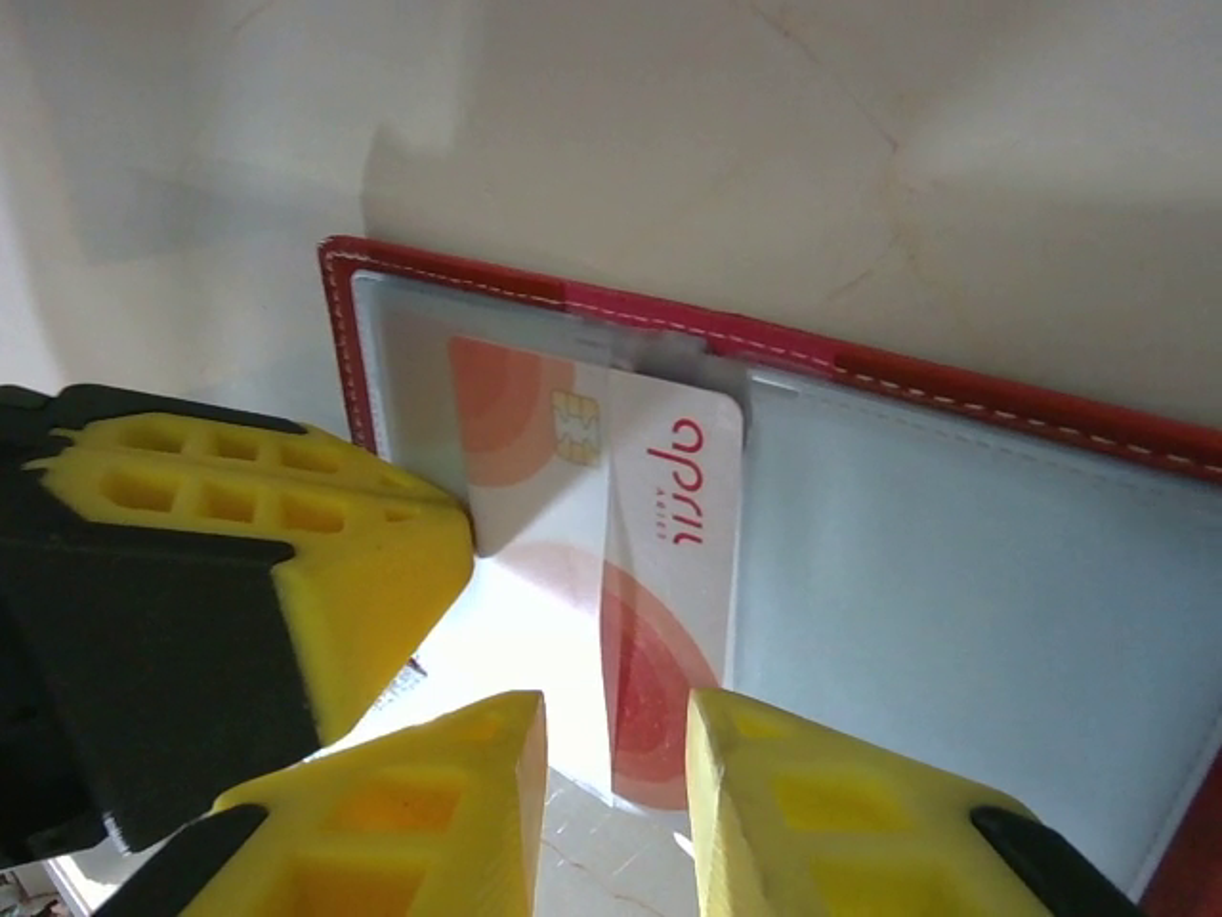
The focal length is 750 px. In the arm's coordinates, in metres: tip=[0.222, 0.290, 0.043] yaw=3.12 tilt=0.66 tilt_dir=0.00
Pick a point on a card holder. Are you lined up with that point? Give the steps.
Card holder: pixel (982, 577)
Where the gripper would land if lowered vertically: (722, 622)
Error right in the image ~ 0.031 m
Error up in the image ~ 0.025 m
Image right, in the arm's axes = (cos(yaw), sin(yaw)) = (cos(3.12), sin(3.12)) = (-1.000, 0.022)
Image up, in the arm's axes = (-sin(yaw), cos(yaw)) = (-0.022, -1.000)
Move = error right * image right + error up * image up = 0.031 * (-1.000, 0.022) + 0.025 * (-0.022, -1.000) = (-0.032, -0.024) m
Goal = tip + move = (0.222, 0.290) + (-0.032, -0.024) = (0.190, 0.266) m
Length of the move = sqrt((-0.032)**2 + (-0.024)**2) = 0.040 m
Lined up (within 0.02 m)? 0.040 >= 0.02, so no
